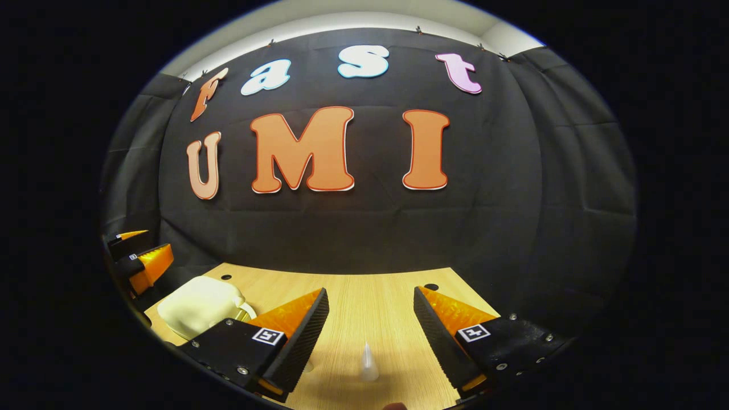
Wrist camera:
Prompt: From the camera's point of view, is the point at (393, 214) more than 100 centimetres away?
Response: Nope

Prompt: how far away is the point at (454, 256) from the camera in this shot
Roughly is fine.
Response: Roughly 67 centimetres

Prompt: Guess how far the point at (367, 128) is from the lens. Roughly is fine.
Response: Roughly 51 centimetres

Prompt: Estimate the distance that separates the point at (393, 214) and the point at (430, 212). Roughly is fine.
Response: Roughly 13 centimetres

